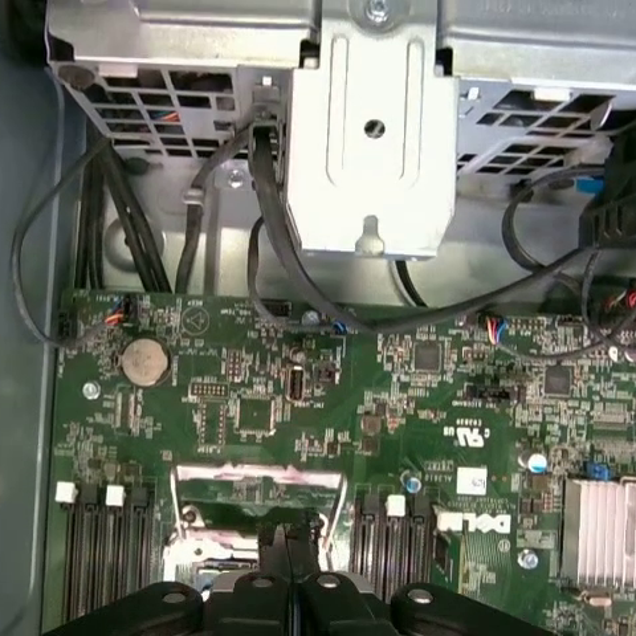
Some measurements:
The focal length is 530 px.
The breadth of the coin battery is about 2.0 cm.
